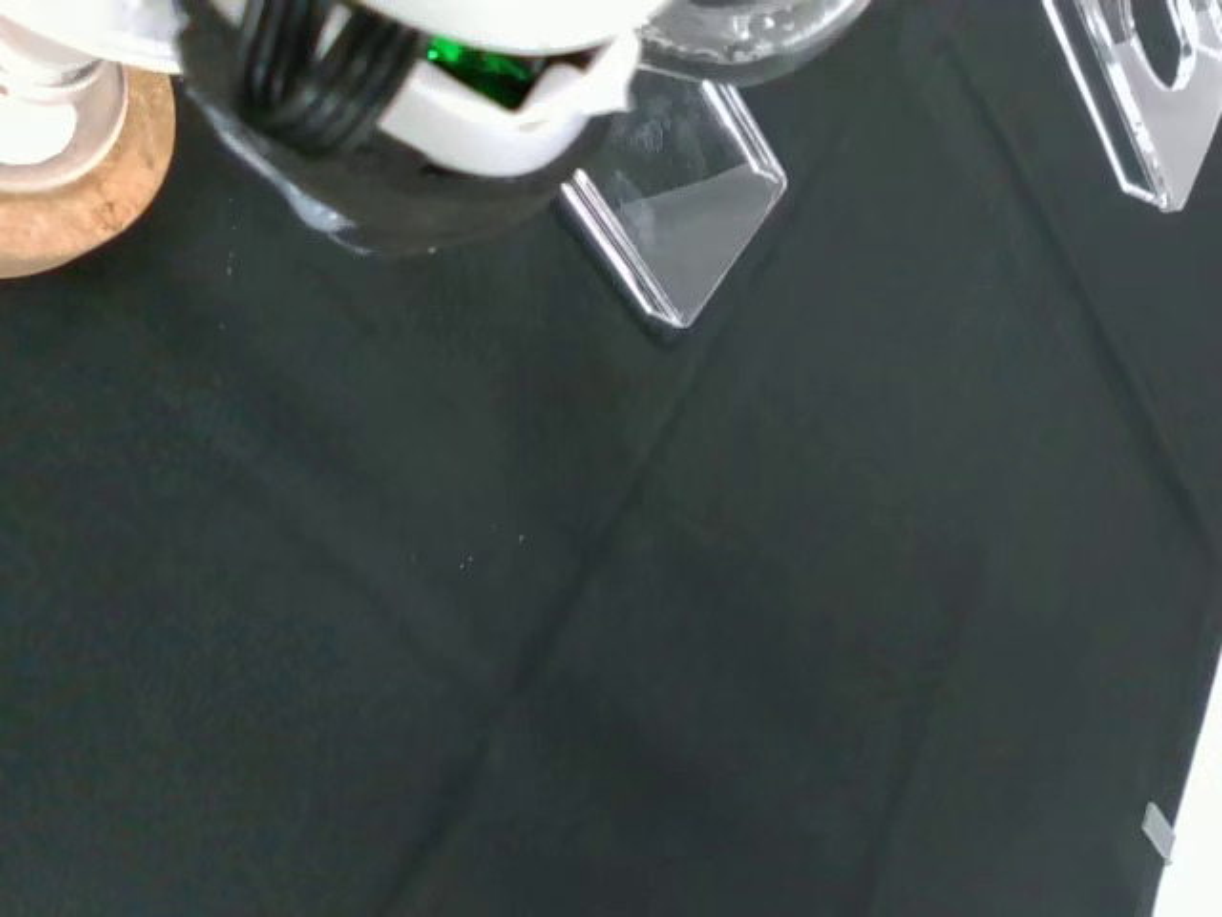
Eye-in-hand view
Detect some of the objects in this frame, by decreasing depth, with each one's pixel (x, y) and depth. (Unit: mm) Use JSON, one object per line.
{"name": "clear acrylic stand", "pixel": [684, 180], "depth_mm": 452}
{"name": "clear acrylic stand", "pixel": [1158, 134], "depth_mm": 309}
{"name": "round wooden base", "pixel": [39, 232], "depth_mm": 268}
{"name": "clear plastic container", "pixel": [62, 109], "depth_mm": 253}

